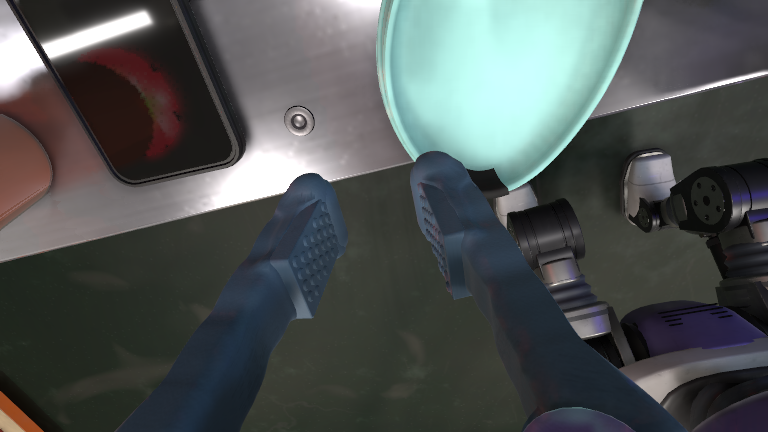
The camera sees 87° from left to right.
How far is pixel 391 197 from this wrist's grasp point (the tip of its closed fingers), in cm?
100.0

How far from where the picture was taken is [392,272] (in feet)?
4.131

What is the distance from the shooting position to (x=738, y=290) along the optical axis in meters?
0.699

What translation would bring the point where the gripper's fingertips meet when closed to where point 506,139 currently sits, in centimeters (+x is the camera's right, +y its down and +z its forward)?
(6.1, -3.3, 6.2)

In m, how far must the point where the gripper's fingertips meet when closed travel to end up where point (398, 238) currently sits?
1.066

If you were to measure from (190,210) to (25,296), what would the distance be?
157.2cm

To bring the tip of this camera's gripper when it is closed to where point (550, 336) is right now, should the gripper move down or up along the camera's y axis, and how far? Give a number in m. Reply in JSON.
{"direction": "down", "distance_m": 0.025}

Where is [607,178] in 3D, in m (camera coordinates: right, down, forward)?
(0.595, -0.100, 1.084)

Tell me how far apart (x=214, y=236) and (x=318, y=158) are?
3.597ft

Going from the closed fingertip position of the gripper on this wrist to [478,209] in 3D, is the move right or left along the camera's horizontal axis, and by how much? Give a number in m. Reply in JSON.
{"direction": "right", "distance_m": 0.026}

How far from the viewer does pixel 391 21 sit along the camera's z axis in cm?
16.7

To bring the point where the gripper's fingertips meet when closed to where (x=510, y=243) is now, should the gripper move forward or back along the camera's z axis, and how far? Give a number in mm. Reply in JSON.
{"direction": "back", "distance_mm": 45}

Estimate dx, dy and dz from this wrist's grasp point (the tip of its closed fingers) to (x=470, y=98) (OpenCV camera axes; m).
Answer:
(0.043, -0.051, 0.056)

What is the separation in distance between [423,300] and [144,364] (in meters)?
1.066

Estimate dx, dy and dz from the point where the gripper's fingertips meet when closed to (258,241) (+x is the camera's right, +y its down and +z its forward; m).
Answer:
(-0.033, 0.012, -0.022)

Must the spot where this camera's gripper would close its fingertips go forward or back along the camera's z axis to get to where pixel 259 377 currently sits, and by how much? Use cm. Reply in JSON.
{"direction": "back", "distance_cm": 4.3}

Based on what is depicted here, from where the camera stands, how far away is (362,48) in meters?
0.203

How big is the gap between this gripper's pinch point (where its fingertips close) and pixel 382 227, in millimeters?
1047

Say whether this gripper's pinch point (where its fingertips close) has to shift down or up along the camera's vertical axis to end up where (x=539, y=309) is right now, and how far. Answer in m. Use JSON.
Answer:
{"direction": "down", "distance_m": 0.022}

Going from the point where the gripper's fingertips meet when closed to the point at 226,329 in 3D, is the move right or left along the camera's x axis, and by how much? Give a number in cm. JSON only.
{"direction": "left", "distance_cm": 3.2}
